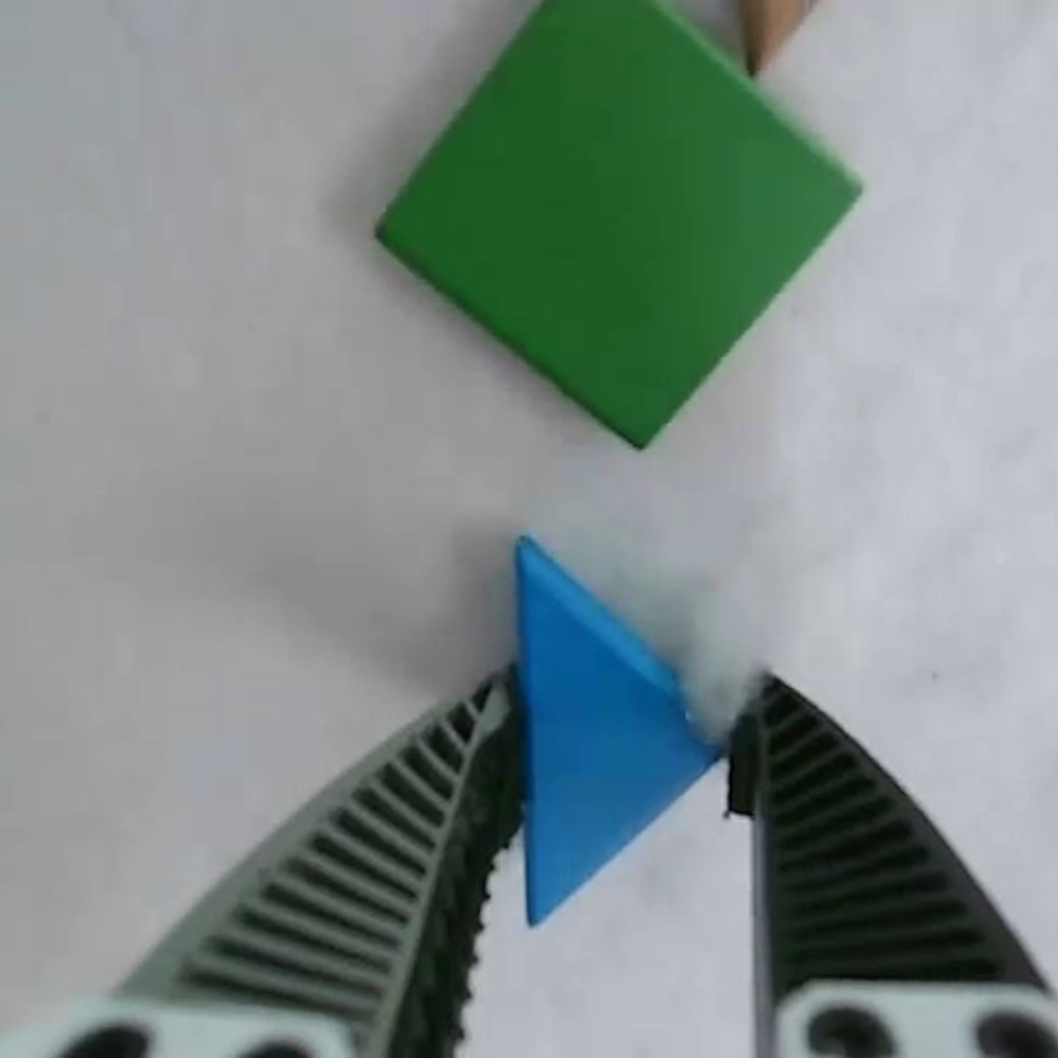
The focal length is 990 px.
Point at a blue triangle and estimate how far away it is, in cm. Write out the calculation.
Pixel: (594, 761)
Edges: (522, 732), (694, 726)
Size in the image = √((694 - 522)² + (732 - 726)²) = 172 px
True size ≈ 2.0 cm
Distance = focal length × true size / size in the image = 990 × 2.0 / 172 = 11.5 cm
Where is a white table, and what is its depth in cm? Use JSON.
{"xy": [137, 441], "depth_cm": 11.0}
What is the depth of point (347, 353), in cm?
10.8
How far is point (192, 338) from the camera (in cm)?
10.7
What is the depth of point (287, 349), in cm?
10.8
